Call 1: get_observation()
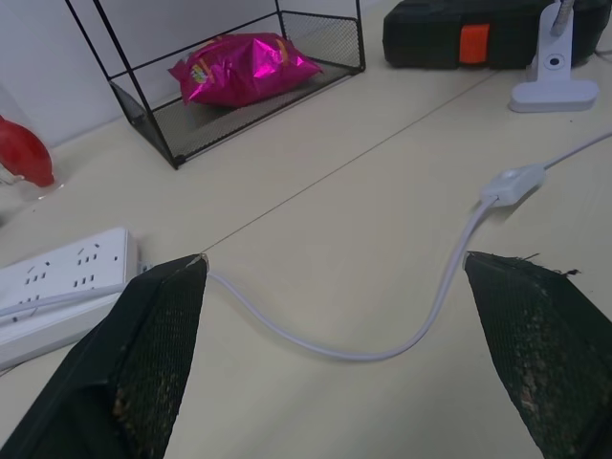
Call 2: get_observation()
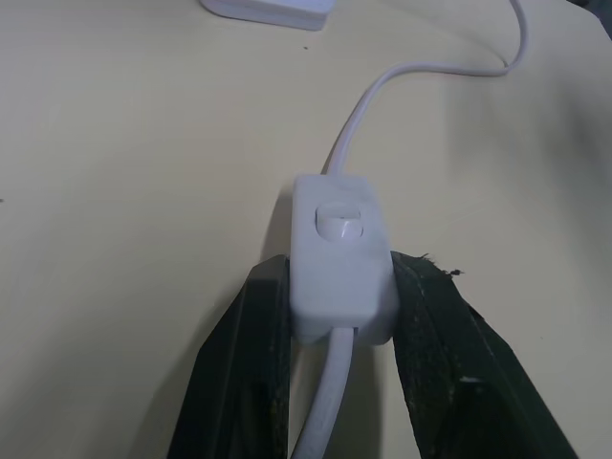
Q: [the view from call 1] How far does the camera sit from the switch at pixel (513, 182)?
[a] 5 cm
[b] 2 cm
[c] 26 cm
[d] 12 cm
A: c
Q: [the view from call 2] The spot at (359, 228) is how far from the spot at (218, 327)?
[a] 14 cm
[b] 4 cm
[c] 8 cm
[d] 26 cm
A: b
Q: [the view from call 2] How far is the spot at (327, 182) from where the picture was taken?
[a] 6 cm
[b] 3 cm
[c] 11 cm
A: c
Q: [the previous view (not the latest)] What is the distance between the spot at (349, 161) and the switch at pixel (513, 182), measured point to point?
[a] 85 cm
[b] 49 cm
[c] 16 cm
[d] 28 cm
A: c
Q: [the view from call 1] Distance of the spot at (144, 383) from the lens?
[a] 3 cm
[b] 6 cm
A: b
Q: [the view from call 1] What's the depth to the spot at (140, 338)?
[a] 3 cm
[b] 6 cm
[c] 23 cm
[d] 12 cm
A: b
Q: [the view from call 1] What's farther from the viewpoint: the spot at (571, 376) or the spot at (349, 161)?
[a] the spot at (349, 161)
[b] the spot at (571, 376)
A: a
